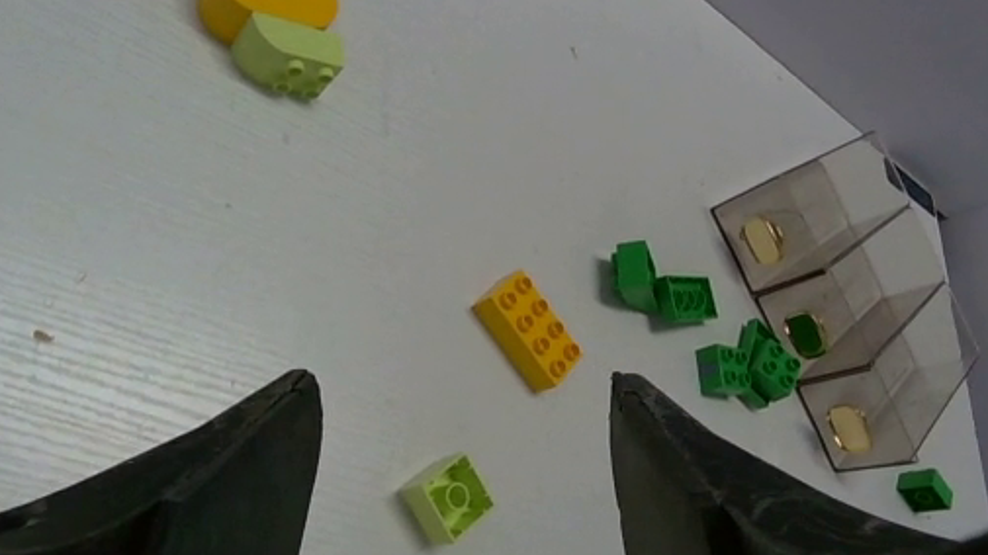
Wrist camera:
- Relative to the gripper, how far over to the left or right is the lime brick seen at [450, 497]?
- 0.6 inches to the left, approximately.
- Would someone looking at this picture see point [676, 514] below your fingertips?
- Yes.
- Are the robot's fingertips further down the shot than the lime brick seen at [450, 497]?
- No.
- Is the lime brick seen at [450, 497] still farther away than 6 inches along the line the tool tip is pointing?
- no
